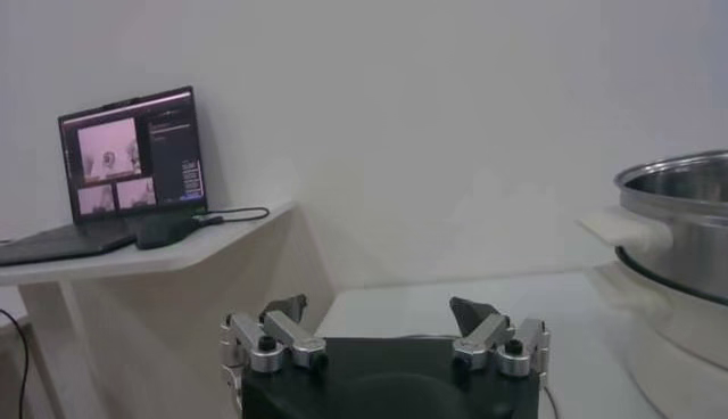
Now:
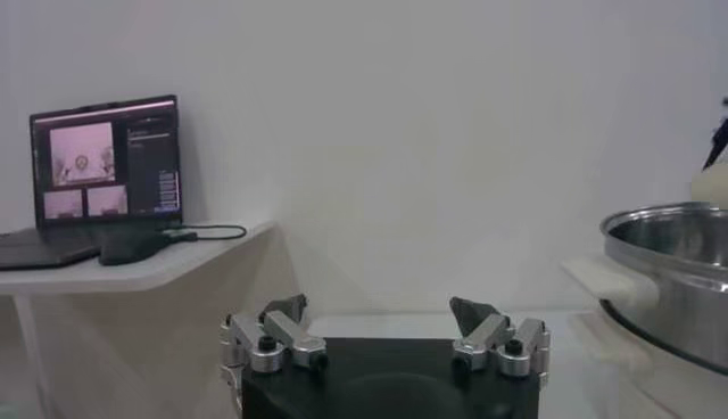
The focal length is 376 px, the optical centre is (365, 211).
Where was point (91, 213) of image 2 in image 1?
[122, 206]
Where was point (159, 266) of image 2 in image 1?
[192, 247]
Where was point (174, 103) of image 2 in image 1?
[191, 94]
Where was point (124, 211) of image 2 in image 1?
[152, 201]
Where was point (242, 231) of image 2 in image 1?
[265, 212]
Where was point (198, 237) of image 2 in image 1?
[224, 220]
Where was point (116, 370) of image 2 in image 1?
[157, 352]
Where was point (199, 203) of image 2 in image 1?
[222, 189]
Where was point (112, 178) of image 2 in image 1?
[138, 171]
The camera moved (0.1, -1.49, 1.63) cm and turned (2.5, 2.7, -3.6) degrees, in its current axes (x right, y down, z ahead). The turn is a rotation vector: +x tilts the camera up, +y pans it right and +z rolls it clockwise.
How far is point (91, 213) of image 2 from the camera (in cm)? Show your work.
Match in image 1: (122, 206)
Lens distortion: small
Without the rotation = (122, 206) rotated by (-2.5, -2.7, 3.6) degrees = (97, 206)
Shift in y = 206 − 213 = -7 px, too small to triangulate
Depth by eye ≈ 77.4 cm
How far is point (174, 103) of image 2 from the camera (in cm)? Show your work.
Match in image 1: (191, 94)
Lens distortion: small
Without the rotation = (191, 94) rotated by (-2.5, -2.7, 3.6) degrees = (179, 98)
Shift in x = 179 − 174 = 5 px, too small to triangulate
Depth by eye ≈ 73.7 cm
